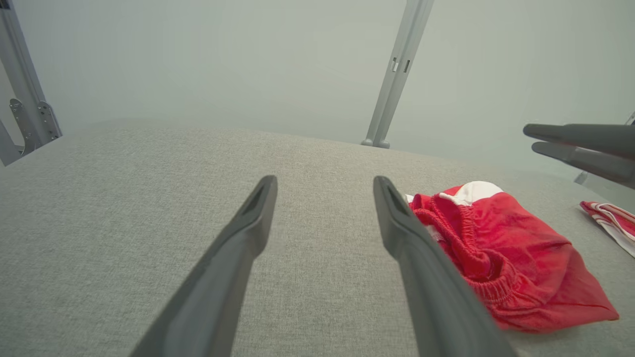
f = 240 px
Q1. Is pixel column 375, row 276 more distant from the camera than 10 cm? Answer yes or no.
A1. yes

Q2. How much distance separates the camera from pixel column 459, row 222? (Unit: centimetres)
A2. 23.0 cm

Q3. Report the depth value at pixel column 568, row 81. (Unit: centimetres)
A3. 69.2 cm

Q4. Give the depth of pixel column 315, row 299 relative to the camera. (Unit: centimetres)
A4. 18.9 cm

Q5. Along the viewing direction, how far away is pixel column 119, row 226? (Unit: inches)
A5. 8.2 in

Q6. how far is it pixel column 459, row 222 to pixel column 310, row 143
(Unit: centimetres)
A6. 25.1 cm

